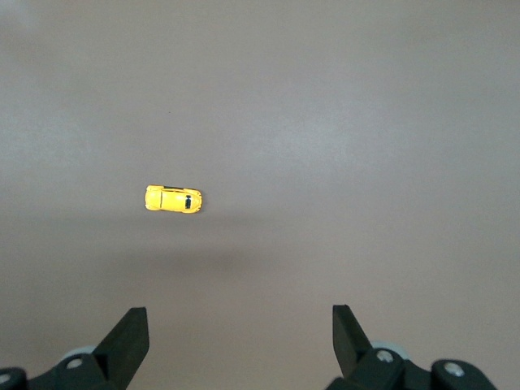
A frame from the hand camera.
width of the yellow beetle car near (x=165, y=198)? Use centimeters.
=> Approx. 4.5 cm
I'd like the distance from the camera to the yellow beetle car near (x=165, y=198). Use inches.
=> Approx. 22.5 in
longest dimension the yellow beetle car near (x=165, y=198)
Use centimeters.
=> Approx. 10.4 cm
